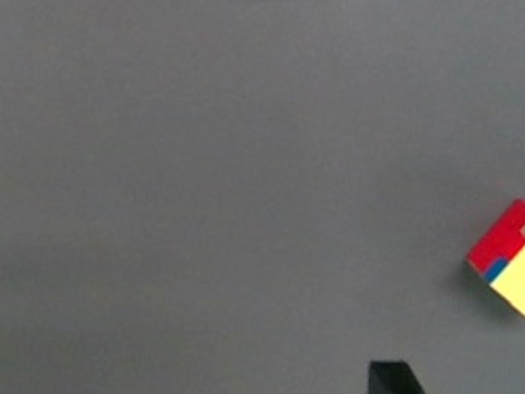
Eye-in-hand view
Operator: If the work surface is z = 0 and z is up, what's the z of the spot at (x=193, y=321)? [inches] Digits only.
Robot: 0.0
